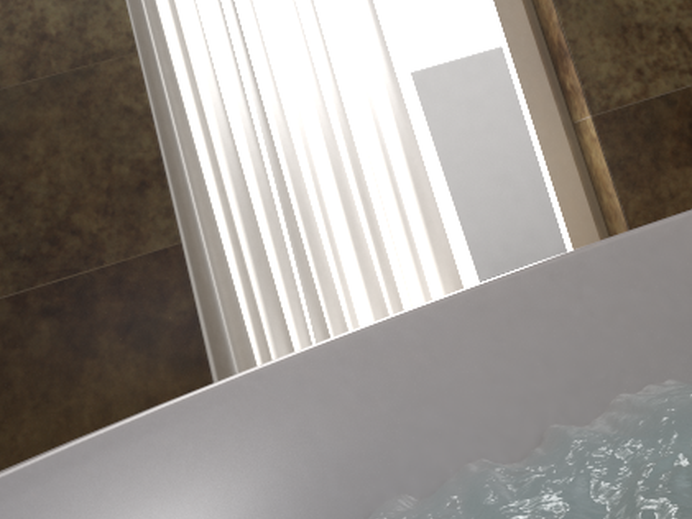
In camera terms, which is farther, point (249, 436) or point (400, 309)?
point (400, 309)

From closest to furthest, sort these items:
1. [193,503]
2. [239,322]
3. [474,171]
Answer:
[193,503] < [239,322] < [474,171]

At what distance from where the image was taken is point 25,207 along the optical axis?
8.73 feet

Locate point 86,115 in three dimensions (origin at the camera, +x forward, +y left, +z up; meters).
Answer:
(2.68, 0.48, 0.26)

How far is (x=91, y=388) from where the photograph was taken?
105 inches

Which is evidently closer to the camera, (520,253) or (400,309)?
(400,309)

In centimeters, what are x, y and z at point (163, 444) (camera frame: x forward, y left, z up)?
(114, 13, -13)

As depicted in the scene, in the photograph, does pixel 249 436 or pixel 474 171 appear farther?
pixel 474 171

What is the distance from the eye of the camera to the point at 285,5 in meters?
2.70

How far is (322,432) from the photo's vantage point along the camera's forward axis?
1.21 metres

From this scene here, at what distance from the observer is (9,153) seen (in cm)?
266

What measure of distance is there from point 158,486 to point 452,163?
4.38m

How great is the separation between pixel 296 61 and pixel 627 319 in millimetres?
1449

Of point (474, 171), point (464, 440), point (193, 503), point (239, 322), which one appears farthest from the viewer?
point (474, 171)

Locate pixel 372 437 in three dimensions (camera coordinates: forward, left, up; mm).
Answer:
(1228, -22, -134)

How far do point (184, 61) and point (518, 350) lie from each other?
1.48 meters

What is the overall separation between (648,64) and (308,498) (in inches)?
74.0

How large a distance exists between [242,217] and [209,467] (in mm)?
1540

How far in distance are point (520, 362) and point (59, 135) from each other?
154 cm

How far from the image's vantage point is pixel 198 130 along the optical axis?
2677 mm

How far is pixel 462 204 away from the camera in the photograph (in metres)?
5.43

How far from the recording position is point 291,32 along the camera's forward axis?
2698 millimetres

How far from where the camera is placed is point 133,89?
2696 mm
